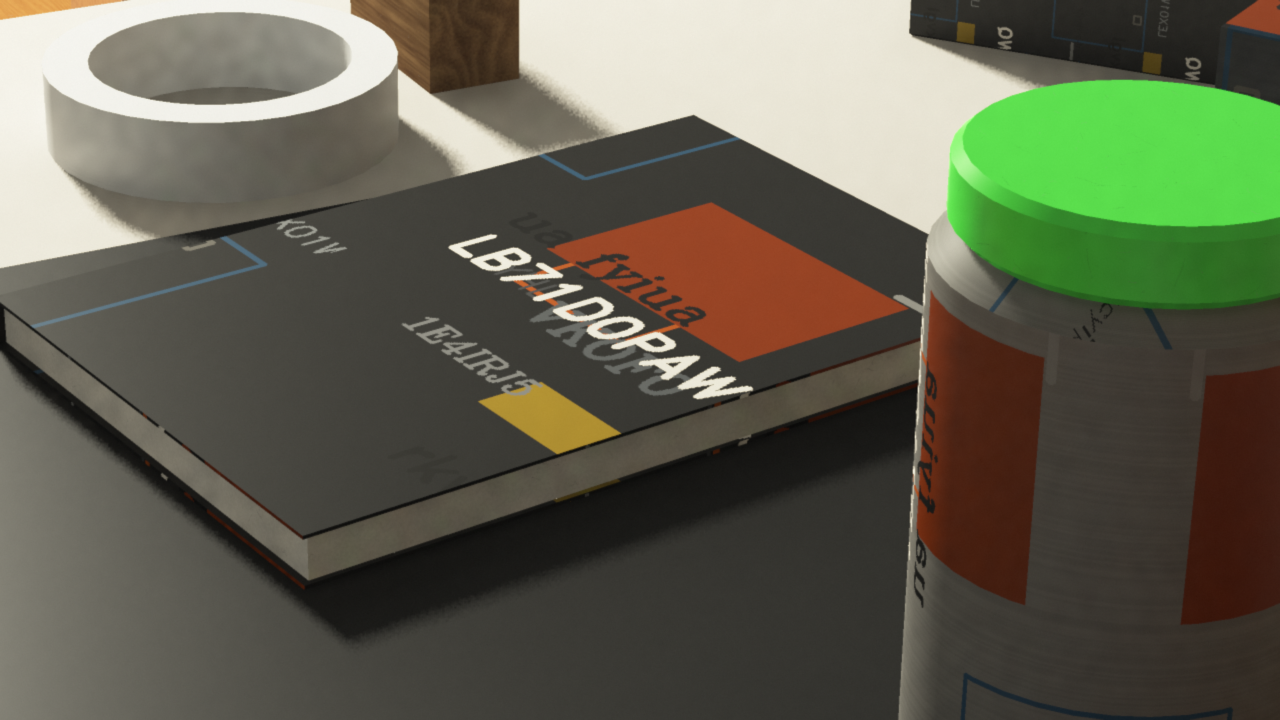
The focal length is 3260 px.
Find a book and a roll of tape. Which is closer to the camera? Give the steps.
Book: pixel (485, 341), depth ≈ 79.3 cm
Roll of tape: pixel (221, 136), depth ≈ 89.7 cm
Depths: 79.3 < 89.7
Closer: book
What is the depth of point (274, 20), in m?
0.97
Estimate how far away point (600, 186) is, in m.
0.88
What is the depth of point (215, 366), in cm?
77.9
